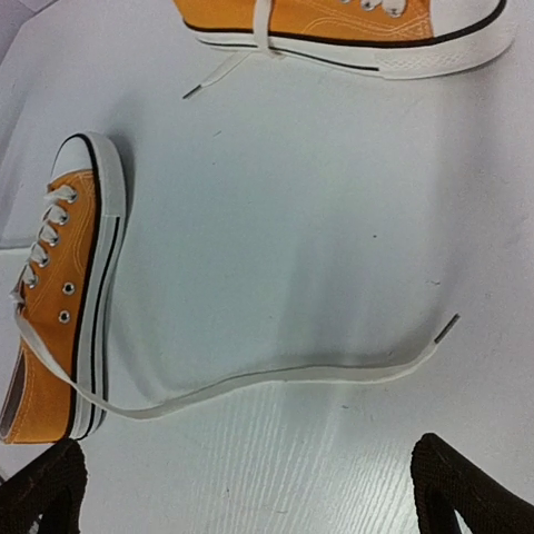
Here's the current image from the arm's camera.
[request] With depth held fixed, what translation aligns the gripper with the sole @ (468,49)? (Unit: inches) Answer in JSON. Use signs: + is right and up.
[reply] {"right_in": 4.6, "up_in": 4.8}
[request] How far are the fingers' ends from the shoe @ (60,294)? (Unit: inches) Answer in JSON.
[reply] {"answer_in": 8.0}
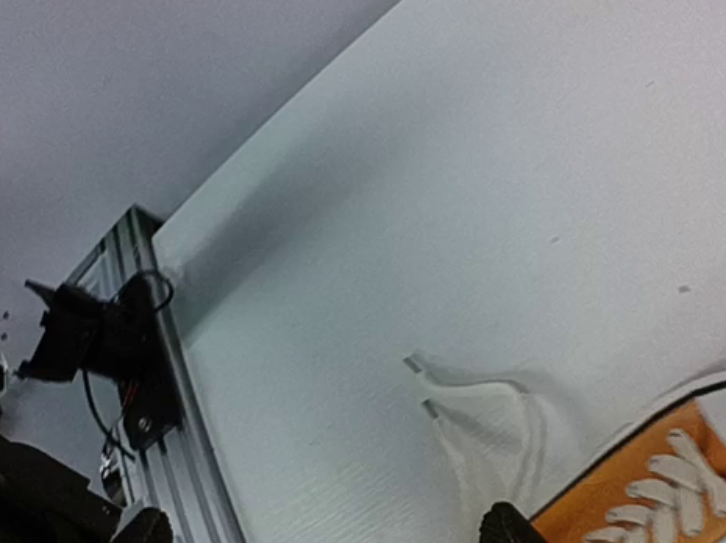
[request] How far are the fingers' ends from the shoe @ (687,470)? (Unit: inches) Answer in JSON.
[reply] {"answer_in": 8.5}
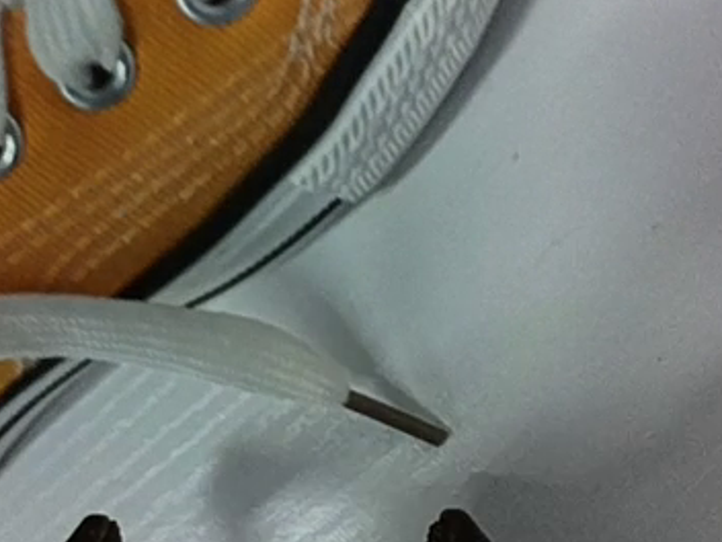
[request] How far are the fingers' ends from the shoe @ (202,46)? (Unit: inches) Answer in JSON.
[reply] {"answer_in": 2.7}
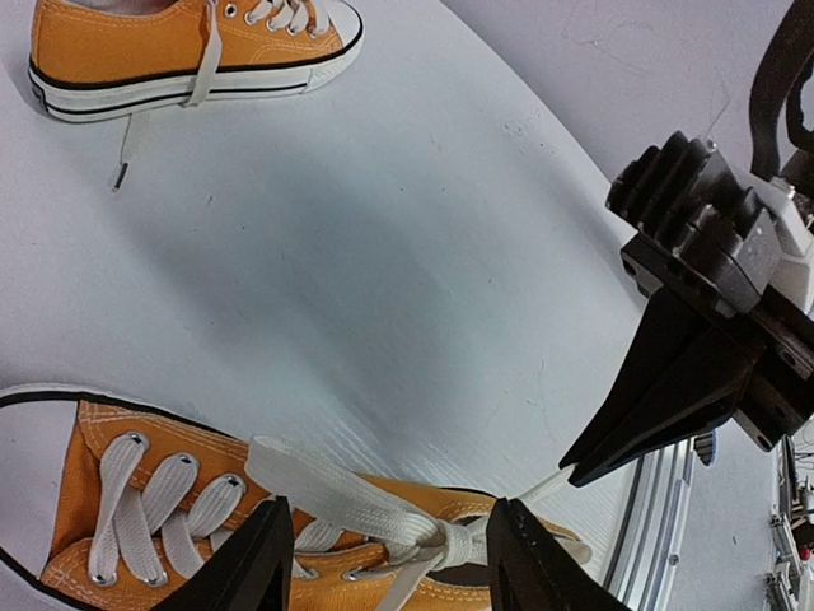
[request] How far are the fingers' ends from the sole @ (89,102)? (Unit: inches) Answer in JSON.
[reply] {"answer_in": 9.3}
